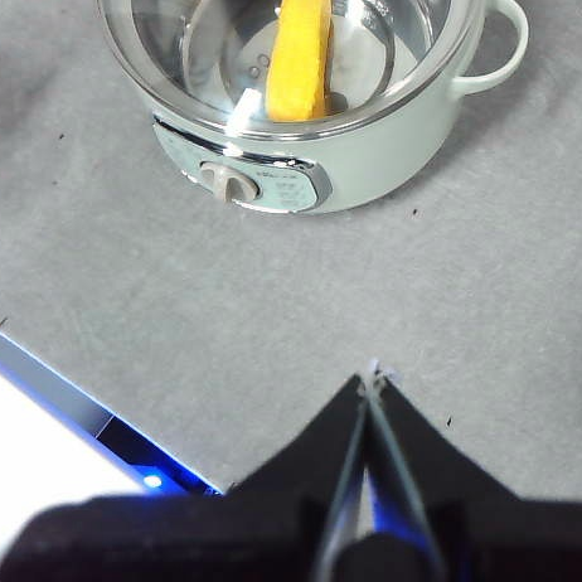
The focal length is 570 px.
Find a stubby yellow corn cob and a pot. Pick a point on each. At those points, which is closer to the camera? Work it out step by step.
Stubby yellow corn cob: pixel (295, 83), depth ~ 37.9 cm
Pot: pixel (192, 39), depth ~ 43.2 cm
Depths: 37.9 < 43.2
Closer to the camera: stubby yellow corn cob
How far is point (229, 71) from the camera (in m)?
0.45
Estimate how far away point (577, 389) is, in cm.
41.9
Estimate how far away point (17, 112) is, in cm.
47.6
